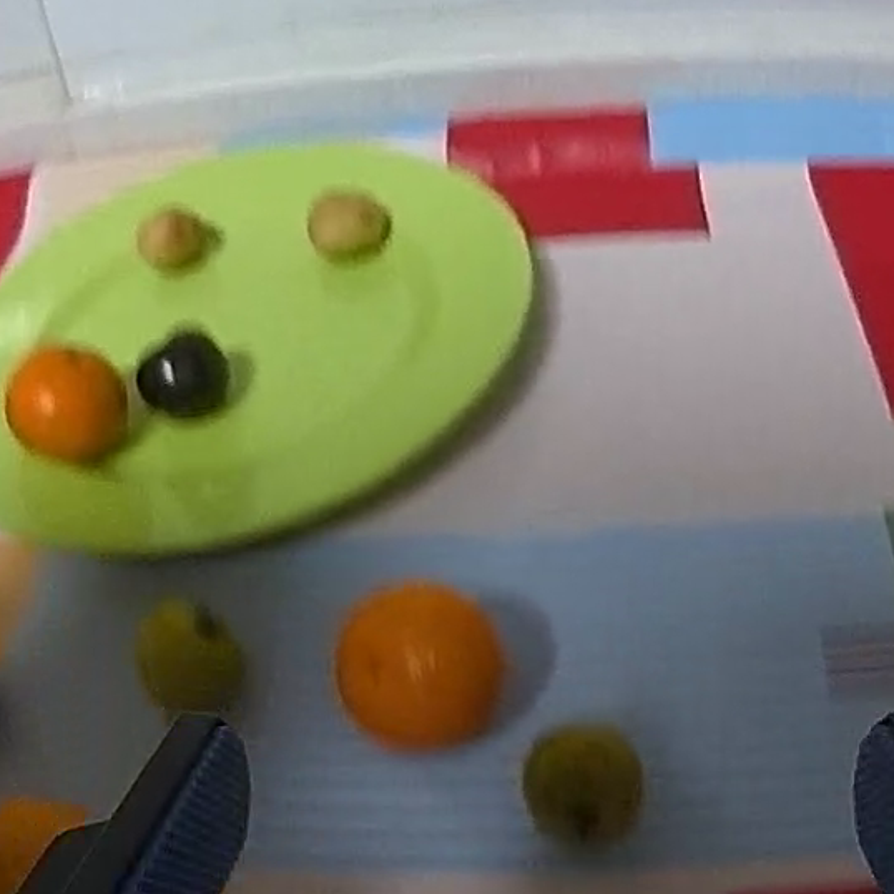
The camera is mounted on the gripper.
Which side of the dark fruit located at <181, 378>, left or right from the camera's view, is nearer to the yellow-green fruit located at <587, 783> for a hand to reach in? right
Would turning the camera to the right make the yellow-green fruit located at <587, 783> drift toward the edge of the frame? no
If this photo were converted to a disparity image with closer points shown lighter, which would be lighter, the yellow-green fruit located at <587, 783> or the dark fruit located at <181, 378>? the yellow-green fruit
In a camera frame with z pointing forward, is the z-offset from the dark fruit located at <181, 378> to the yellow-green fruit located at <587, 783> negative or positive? negative
